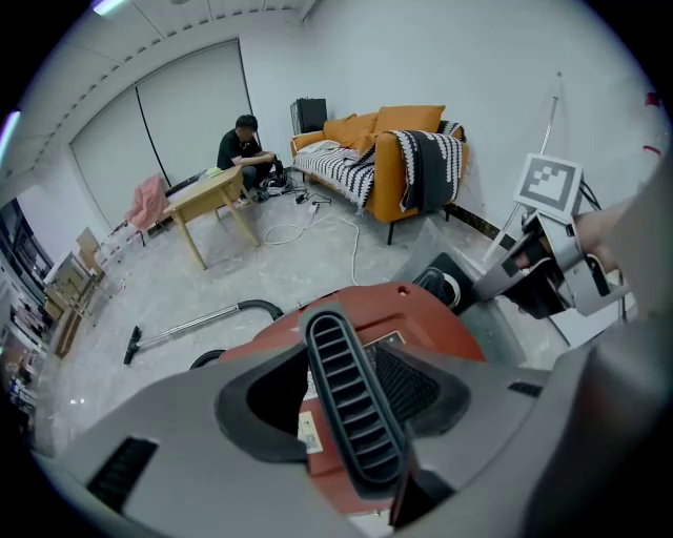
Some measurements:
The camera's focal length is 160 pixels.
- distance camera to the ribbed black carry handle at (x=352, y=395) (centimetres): 7.4
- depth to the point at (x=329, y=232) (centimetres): 100.3
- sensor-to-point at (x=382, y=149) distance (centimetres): 51.9
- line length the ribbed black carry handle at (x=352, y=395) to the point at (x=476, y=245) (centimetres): 116.4
